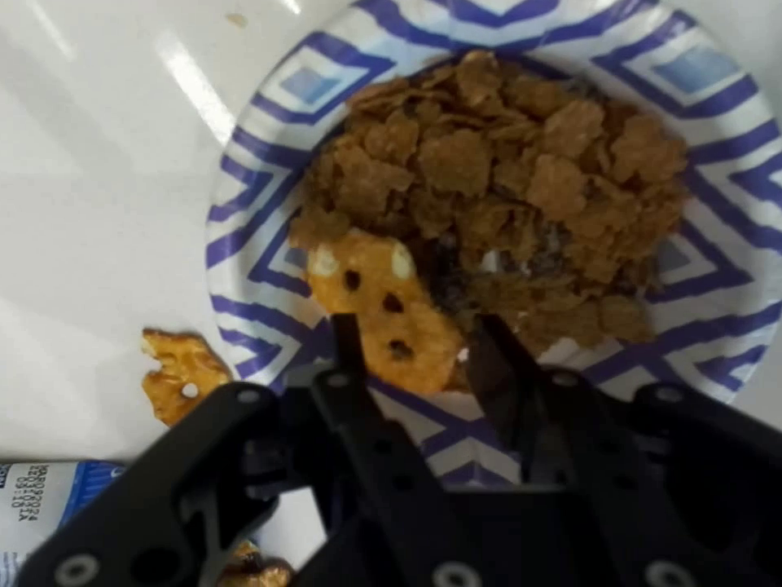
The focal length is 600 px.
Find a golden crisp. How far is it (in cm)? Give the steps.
Pixel: (414, 326)
Opposite edges: (336, 236), (438, 394)
Size in the image = √((438 - 336)² + (394 - 236)²) = 188 px
Real size ≈ 5.2 cm
Depth = focal length · real size / size in the image = 600 · 5.2 / 188 = 16.6 cm
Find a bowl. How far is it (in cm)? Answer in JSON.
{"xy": [744, 205], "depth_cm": 13.4}
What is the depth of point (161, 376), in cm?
21.4
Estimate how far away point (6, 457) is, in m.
0.243
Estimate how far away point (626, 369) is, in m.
0.168
